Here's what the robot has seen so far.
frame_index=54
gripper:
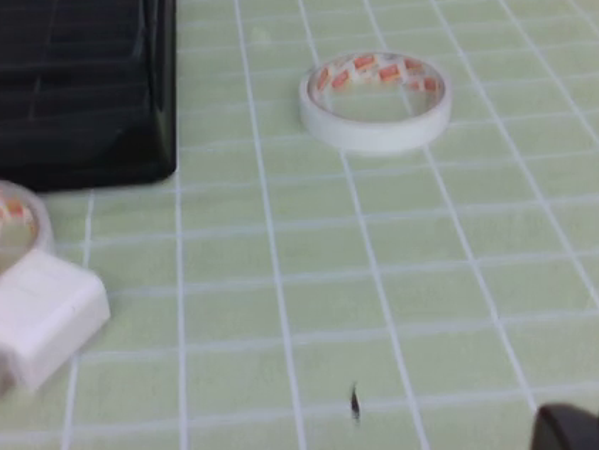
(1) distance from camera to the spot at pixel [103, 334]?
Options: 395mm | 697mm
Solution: 395mm
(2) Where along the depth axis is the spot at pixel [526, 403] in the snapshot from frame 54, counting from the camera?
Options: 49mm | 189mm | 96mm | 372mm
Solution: 372mm
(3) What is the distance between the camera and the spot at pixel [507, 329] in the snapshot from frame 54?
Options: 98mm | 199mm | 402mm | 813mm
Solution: 402mm
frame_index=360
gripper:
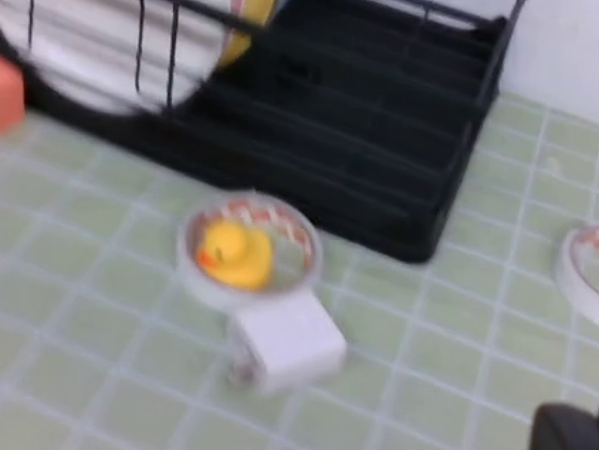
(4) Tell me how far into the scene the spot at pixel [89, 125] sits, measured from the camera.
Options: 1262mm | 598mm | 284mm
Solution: 598mm
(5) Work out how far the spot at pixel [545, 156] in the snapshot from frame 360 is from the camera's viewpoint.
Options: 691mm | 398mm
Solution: 691mm
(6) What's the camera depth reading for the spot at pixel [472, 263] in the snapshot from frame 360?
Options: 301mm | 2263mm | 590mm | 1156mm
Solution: 590mm
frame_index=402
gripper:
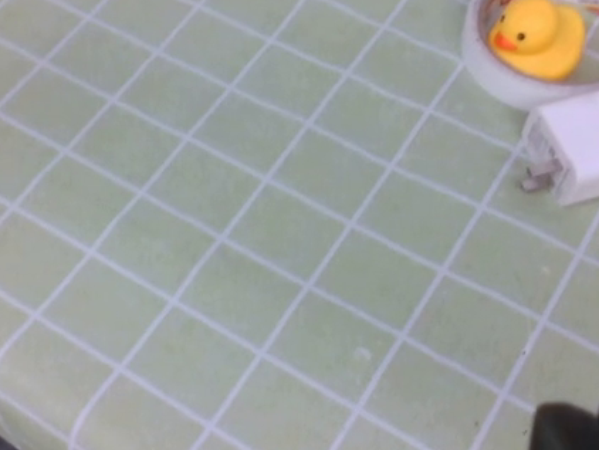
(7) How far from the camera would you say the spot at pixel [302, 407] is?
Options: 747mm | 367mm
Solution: 367mm
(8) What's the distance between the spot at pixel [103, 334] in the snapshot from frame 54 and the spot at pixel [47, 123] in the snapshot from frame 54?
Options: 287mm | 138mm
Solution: 138mm
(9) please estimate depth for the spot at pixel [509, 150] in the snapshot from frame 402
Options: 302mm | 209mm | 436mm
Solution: 436mm
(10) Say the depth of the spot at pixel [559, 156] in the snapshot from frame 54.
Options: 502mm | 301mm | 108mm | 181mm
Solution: 502mm
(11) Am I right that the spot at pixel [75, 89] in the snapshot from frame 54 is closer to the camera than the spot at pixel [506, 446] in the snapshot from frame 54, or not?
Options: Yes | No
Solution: No
